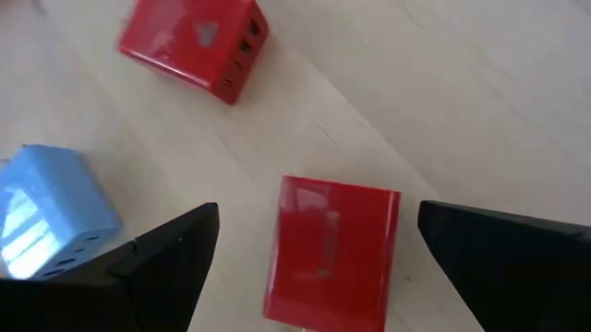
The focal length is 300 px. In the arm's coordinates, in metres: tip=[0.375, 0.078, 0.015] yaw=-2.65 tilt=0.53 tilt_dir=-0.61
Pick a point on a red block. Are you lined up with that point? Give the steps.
Red block: pixel (333, 252)
Going straight down, the gripper lands at: (323, 215)
Error right in the picture ≈ 0.004 m
Error up in the picture ≈ -0.012 m
Picture right, in the arm's axes = (cos(yaw), sin(yaw)) = (cos(-2.65), sin(-2.65)) = (-0.882, -0.472)
Picture up, in the arm's axes = (-sin(yaw), cos(yaw)) = (0.472, -0.882)
Move = error right * picture right + error up * picture up = 0.004 * (-0.882, -0.472) + (-0.012) * (0.472, -0.882) = (-0.009, 0.009) m
New position = tip + move = (0.375, 0.078) + (-0.009, 0.009) = (0.366, 0.087) m
Length of the move = sqrt((-0.009)^2 + 0.009^2) = 0.013 m
Lined up (within 0.02 m)? 0.013 < 0.02, so yes
